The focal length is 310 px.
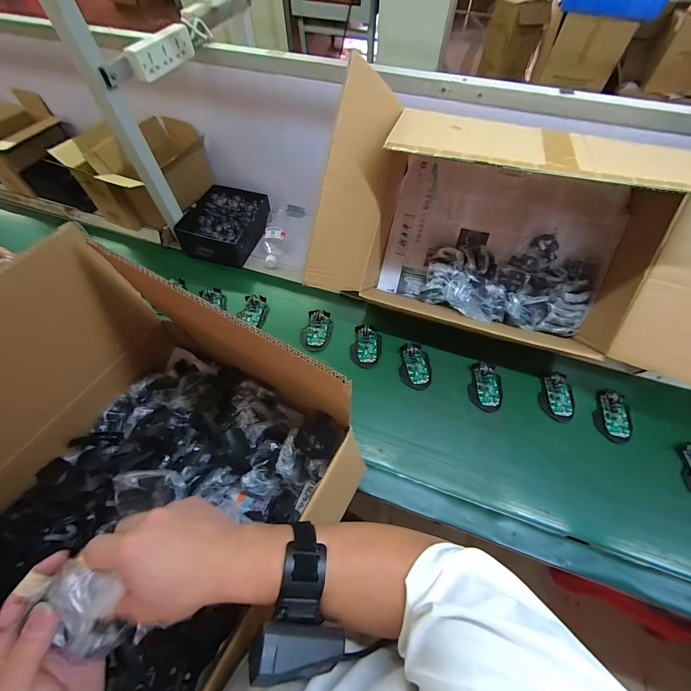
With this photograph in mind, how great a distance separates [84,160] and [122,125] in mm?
336

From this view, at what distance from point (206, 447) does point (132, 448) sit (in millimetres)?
103

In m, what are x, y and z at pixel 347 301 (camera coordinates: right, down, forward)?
(0.006, -0.119, 0.837)

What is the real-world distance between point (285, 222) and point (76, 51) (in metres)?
0.533

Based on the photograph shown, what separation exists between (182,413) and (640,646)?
1.620 meters

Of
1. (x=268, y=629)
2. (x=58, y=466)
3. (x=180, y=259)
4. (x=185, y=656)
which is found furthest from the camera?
(x=180, y=259)

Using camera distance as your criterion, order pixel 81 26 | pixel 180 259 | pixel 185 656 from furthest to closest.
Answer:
pixel 180 259 → pixel 81 26 → pixel 185 656

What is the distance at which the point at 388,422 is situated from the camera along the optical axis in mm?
663

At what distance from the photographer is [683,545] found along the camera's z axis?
1.857 feet

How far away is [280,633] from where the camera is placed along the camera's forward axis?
0.236 m

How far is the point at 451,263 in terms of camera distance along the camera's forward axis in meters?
0.735

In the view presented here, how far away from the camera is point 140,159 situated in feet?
2.281

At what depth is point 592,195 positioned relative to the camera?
692 mm

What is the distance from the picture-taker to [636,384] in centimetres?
69.3

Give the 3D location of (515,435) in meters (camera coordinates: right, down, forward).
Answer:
(0.358, 0.189, 0.654)

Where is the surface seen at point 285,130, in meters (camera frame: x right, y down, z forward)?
(-0.168, -0.597, 0.862)

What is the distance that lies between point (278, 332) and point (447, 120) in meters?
0.550

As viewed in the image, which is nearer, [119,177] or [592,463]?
[592,463]

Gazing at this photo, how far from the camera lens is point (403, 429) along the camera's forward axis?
65.9 cm

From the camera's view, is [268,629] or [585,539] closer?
[268,629]

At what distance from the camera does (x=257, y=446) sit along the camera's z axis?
447mm

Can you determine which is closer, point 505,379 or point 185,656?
point 185,656

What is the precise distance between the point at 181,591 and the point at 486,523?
0.522 metres
